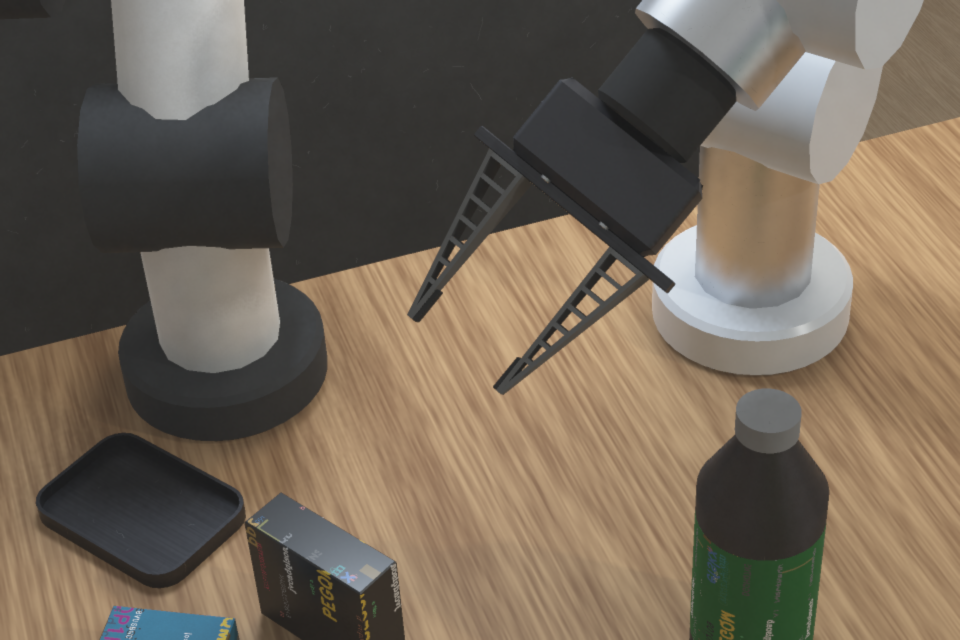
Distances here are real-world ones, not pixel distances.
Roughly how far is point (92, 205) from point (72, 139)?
523 mm

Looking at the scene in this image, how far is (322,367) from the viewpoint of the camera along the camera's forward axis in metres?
1.099

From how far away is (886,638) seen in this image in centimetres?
93.9

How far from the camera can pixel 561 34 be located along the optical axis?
1579mm

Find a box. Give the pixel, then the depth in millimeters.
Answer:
[321,576], 900 millimeters

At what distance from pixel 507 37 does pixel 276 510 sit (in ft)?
2.400

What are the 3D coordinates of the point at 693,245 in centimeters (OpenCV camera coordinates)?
(13.5, -4.7, 114.1)

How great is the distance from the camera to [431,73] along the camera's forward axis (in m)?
1.558

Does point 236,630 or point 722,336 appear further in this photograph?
point 722,336

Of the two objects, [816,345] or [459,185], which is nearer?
[816,345]

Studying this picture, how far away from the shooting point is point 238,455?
106.5 centimetres

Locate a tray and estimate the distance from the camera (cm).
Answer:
(141, 509), 103.0 cm

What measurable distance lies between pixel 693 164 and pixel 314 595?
902 millimetres

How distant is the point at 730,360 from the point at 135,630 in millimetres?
389

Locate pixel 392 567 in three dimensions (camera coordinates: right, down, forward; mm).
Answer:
(-44, 123, 898)

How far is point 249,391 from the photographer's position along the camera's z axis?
105.5 centimetres

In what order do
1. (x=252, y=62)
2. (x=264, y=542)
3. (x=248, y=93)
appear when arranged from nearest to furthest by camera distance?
(x=264, y=542)
(x=248, y=93)
(x=252, y=62)

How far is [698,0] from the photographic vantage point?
77.9cm

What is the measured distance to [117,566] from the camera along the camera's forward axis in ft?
3.275
